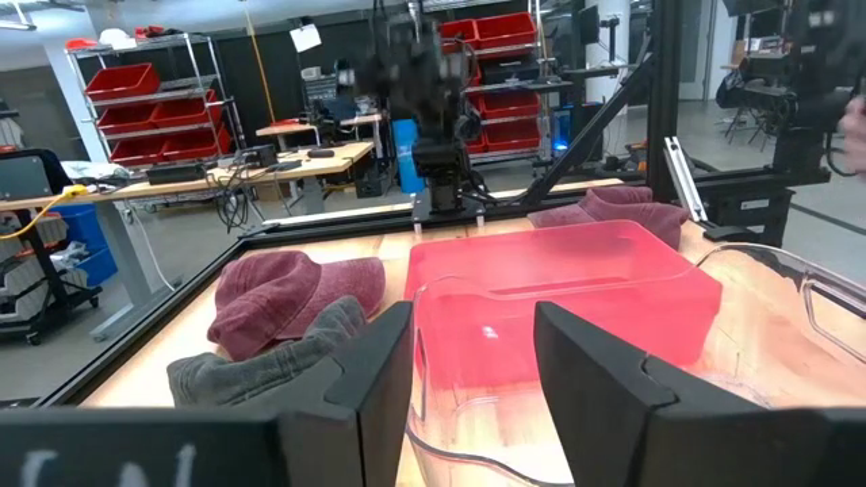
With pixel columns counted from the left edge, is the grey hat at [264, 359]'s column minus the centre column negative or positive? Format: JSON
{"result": "negative"}
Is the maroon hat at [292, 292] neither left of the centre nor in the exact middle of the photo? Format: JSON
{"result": "no"}
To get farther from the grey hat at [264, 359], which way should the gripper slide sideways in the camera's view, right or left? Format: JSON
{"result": "right"}
